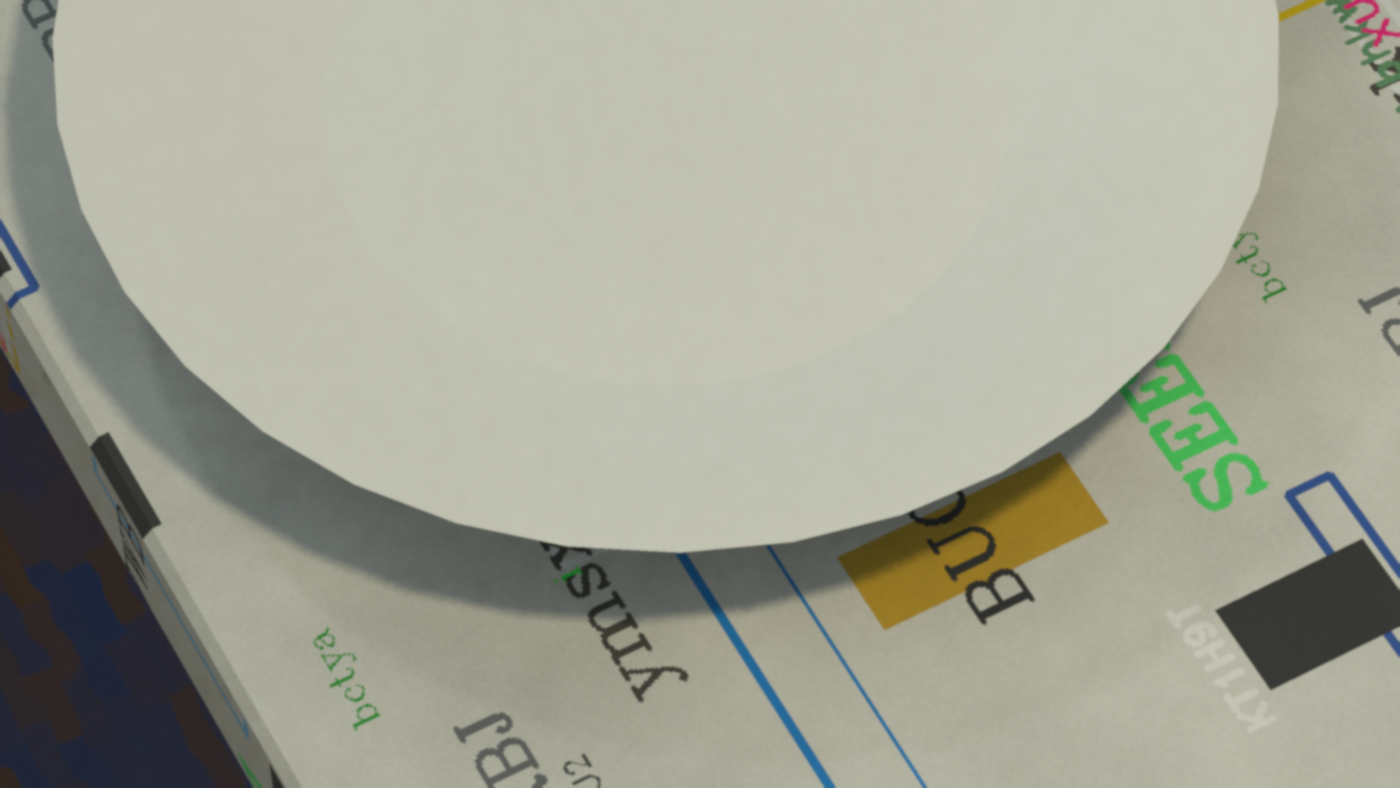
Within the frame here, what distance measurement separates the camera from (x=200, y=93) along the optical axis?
0.948 meters

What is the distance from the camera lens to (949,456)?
896 millimetres

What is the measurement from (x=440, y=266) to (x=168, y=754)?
1.022 meters

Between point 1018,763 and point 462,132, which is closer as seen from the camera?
point 1018,763

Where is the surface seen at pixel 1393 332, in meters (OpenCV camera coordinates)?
(0.121, -0.011, 0.936)

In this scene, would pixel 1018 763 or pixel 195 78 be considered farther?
pixel 195 78

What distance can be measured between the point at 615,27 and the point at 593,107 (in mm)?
18

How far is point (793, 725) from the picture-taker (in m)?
0.893

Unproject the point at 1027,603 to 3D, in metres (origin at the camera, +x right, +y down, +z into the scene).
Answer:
(0.056, 0.036, 0.906)

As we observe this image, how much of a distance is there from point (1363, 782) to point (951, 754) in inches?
2.70

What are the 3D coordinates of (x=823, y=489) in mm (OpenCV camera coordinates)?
(21, 16, 894)

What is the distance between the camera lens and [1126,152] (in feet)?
3.087

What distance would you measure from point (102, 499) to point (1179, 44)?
0.206m

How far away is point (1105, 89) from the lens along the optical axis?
952 millimetres

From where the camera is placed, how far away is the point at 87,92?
0.935 meters

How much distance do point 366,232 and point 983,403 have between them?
4.59 inches

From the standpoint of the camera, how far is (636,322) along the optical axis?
93.2 centimetres

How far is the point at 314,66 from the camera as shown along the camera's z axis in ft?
3.152

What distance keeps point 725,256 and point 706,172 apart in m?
0.018

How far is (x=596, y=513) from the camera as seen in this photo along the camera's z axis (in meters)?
0.890
